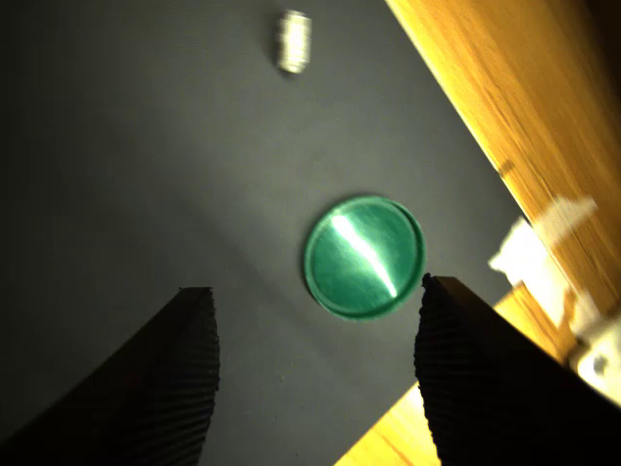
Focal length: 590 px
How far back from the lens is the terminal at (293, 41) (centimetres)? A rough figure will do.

It's roughly 28 centimetres from the lens.

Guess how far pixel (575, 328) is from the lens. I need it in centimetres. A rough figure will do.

Around 38 centimetres.

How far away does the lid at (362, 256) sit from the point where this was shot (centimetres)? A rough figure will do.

Estimated at 33 centimetres.

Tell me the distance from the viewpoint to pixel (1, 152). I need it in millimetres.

Roughly 274 millimetres from the viewpoint.

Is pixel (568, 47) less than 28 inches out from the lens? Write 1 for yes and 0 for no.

1

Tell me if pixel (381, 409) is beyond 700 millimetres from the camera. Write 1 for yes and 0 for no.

0

